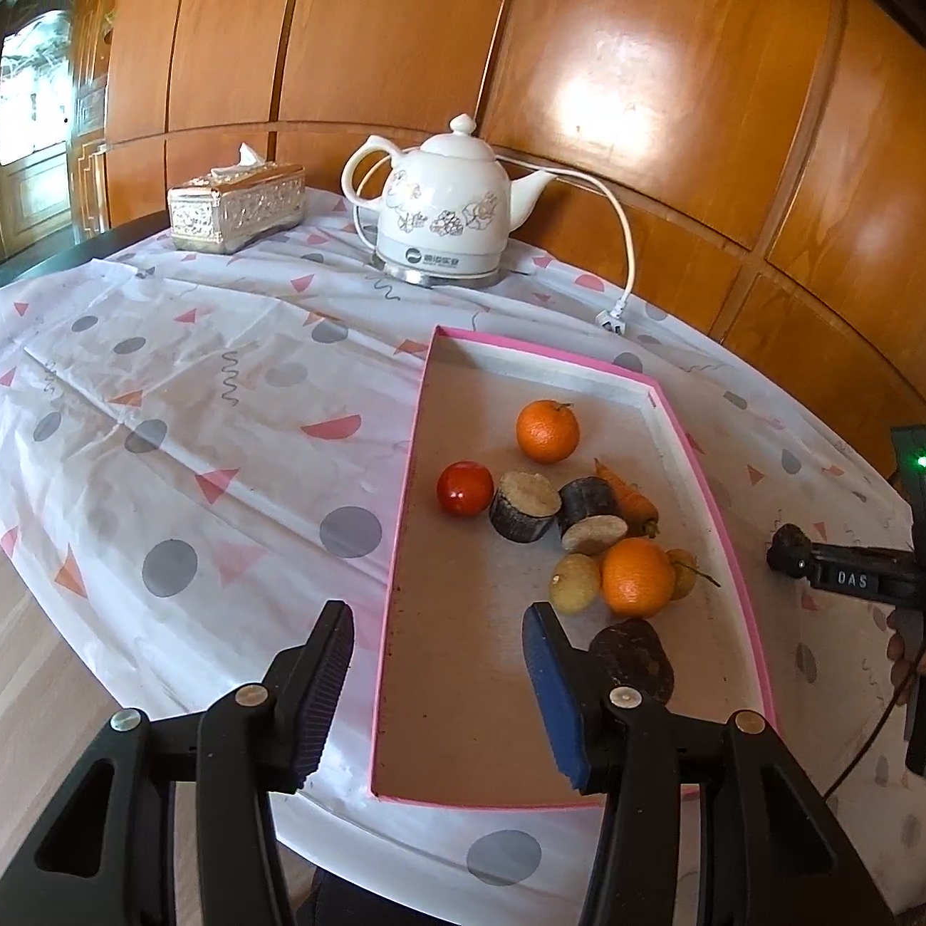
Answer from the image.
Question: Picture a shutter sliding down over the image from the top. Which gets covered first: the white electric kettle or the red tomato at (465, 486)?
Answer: the white electric kettle

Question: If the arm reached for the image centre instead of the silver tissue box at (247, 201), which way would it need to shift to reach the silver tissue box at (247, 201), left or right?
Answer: left

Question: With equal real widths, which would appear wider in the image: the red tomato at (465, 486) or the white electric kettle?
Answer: the red tomato

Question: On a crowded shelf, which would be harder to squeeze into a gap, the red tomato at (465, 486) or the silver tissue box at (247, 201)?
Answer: the silver tissue box

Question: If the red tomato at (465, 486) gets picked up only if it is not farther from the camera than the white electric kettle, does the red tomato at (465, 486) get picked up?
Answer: yes

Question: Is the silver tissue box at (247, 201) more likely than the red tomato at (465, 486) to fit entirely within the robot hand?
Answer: no

